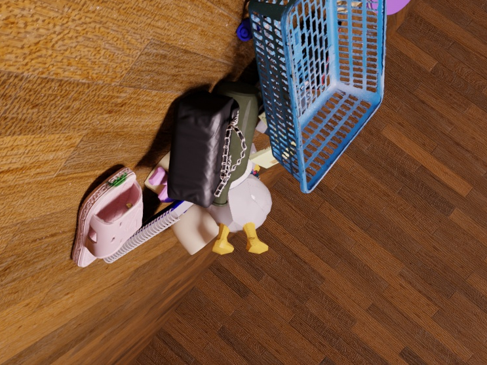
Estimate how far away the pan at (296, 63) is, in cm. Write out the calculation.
Endpoints: (297, 13), (297, 114)
True size ~ 19.1 cm
Size in the image = 114 - 13 = 101 px
Focal length ~ 600 px
Depth = focal length * true size / size in the image = 600 * 19.1 / 101 = 113.5 cm
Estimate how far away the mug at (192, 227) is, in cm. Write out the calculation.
Endpoints: (179, 241), (211, 215)
True size ~ 9.2 cm
Size in the image = sqrt((211 - 179)**2 + (241 - 215)**2) = 41 px
Depth = focal length * true size / size in the image = 600 * 9.2 / 41 = 134.6 cm
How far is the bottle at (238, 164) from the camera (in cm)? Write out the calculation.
Endpoints: (226, 81), (226, 203)
True size ~ 20.0 cm
Size in the image = 203 - 81 = 122 px
Depth = focal length * true size / size in the image = 600 * 20.0 / 122 = 98.4 cm
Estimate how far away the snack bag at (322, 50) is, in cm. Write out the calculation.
Endpoints: (316, 19), (323, 91)
True size ~ 15.3 cm
Size in the image = sqrt((323 - 316)**2 + (91 - 19)**2) = 72 px
Depth = focal length * true size / size in the image = 600 * 15.3 / 72 = 127.5 cm
